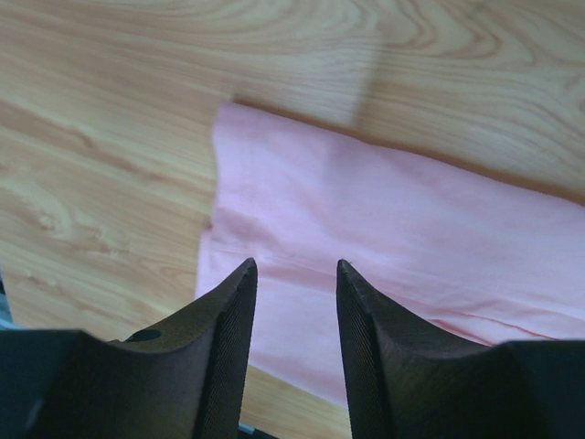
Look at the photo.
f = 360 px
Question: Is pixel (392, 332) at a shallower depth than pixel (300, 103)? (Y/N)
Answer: Y

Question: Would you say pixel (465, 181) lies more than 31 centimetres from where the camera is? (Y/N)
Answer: N

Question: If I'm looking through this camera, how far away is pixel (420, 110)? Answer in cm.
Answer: ~18.8 centimetres

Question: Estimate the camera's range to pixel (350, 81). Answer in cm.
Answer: ~19.0 centimetres

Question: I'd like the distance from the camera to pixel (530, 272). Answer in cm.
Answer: ~21.2 centimetres

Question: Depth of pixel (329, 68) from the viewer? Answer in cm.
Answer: ~19.0 centimetres

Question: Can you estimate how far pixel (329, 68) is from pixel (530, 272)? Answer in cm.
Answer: ~16.8 centimetres

